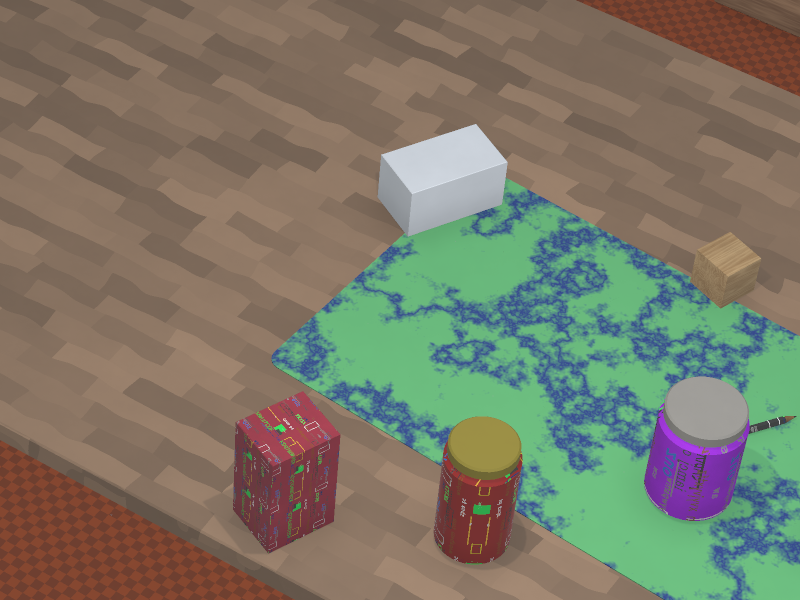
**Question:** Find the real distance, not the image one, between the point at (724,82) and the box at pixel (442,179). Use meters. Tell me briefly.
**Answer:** It comes to 0.44m.

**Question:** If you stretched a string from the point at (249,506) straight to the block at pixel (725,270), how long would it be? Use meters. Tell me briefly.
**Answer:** About 0.60m apart.

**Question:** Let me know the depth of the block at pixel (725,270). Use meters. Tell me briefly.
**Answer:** Approximately 2.62m.

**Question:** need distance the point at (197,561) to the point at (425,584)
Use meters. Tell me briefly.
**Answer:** About 1.03m apart.

